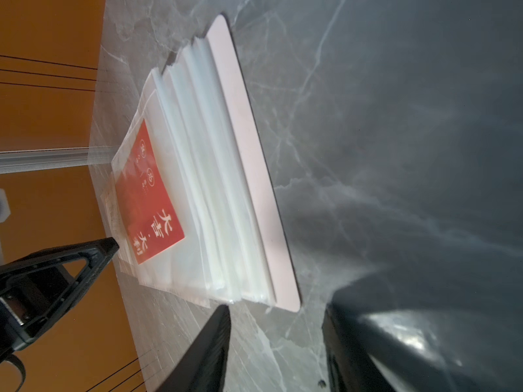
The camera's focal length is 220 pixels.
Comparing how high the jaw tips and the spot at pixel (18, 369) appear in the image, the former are higher.
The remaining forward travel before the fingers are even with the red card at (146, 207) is 12 cm.
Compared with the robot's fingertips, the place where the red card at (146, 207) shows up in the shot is higher.
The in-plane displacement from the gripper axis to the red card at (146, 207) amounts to 13 cm left and 2 cm down.
